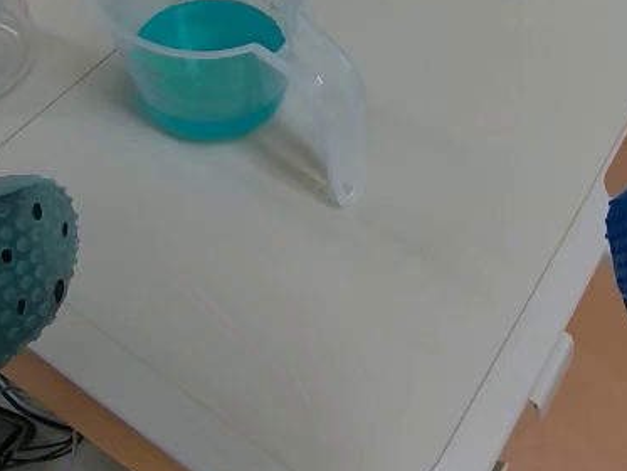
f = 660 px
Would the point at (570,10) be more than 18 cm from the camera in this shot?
yep
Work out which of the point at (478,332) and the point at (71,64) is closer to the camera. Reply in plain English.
I'd say the point at (478,332).
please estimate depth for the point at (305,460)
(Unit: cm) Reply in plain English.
I'd estimate 28 cm.
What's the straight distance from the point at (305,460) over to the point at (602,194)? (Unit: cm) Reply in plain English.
roughly 20 cm
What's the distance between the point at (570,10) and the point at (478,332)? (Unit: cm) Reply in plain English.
It's about 22 cm.
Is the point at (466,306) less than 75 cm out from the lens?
yep
